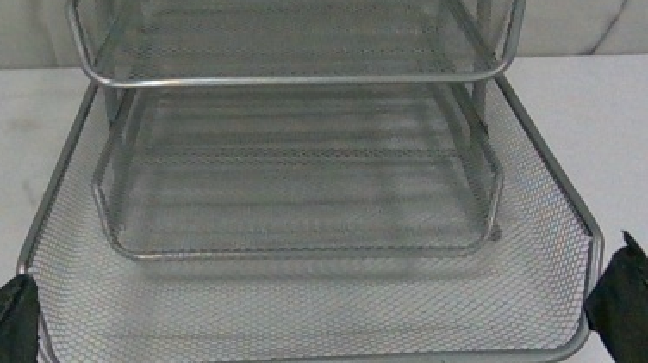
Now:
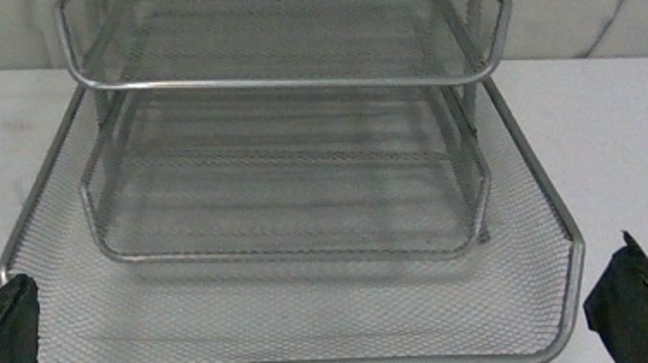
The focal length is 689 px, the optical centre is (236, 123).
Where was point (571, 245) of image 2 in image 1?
[590, 240]
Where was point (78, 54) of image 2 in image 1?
[91, 52]
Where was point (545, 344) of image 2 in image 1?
[565, 339]
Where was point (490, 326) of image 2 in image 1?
[509, 321]
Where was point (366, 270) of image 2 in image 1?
[377, 268]
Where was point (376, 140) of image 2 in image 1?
[384, 137]
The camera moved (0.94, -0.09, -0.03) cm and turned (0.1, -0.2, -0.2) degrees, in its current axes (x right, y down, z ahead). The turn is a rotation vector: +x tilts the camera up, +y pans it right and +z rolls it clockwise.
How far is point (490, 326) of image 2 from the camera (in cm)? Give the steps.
In image 1: (509, 321)
Lens distortion: small
Corrected for the turn = (509, 321) rotated by (-0.1, 0.2, 0.2) degrees = (511, 324)
Shift in x = 511 - 490 = 21 px
Pixels from centre = 511 - 236 = 275 px
Depth = (focal length · move right - pixels from centre · move ahead) / shift = (689 · 0.94 - 275 · (-0.03)) / 21 = (647.66 - (-8.25)) / 21 = 655.91 / 21 = 31.2 cm
